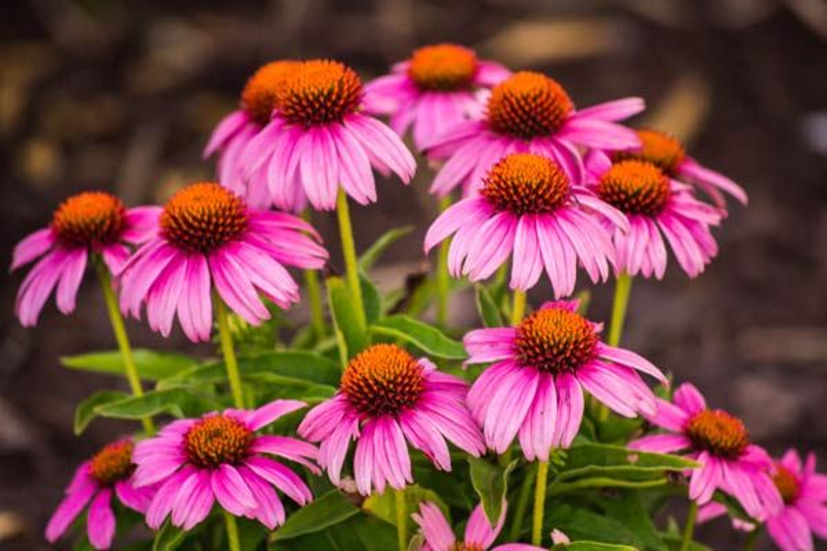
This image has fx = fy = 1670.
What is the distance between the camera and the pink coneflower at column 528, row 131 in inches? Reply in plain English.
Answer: 23.8 inches.
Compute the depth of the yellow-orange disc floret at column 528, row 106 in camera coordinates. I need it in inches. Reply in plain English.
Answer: About 23.6 inches from the camera.
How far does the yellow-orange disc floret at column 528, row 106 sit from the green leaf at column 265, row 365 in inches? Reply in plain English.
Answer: Close to 5.4 inches.
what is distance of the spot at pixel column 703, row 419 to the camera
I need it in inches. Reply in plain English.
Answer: I'd say 23.1 inches.
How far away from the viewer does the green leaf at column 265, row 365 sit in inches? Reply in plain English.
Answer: 24.4 inches, roughly.
